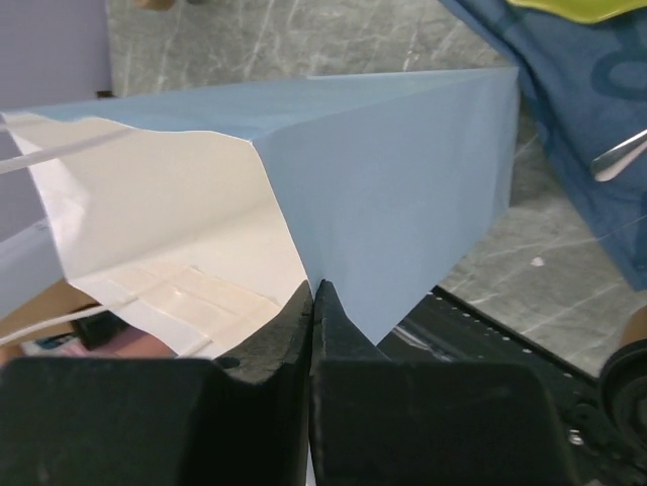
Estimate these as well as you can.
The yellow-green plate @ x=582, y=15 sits 25 cm from the gripper's fingertips.
